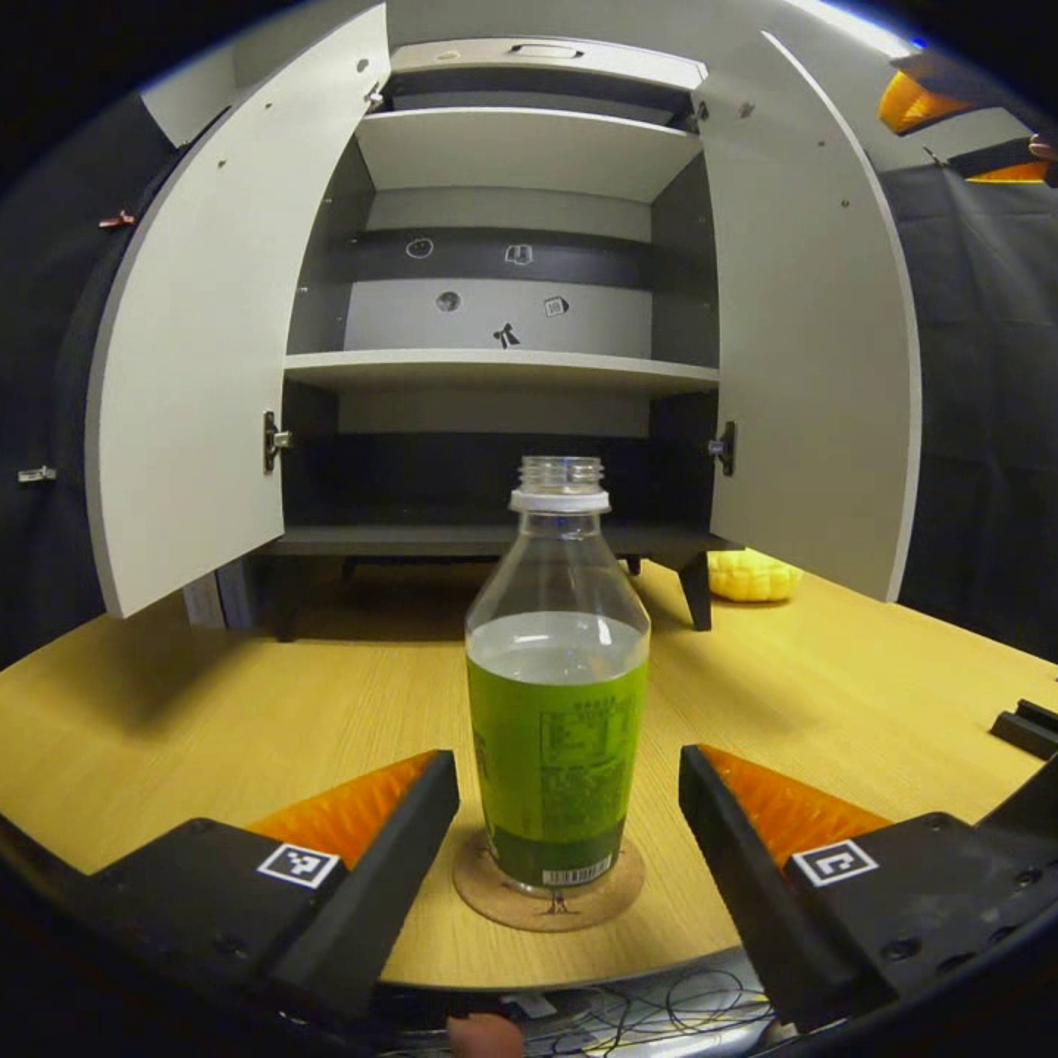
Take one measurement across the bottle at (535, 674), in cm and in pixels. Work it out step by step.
Actual size ≈ 5.8 cm
Edges: (468, 674), (645, 674)
Apparent size = 645 - 468 = 177 px
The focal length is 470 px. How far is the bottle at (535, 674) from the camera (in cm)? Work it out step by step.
Distance from the camera = focal length × actual size / apparent size = 470 × 5.8 / 177 = 15.4 cm
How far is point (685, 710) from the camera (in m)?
0.365
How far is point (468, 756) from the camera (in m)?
0.295
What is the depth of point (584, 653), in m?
0.139
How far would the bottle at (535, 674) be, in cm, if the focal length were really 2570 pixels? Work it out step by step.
Distance from the camera = focal length × actual size / apparent size = 2570 × 5.8 / 177 = 84.2 cm
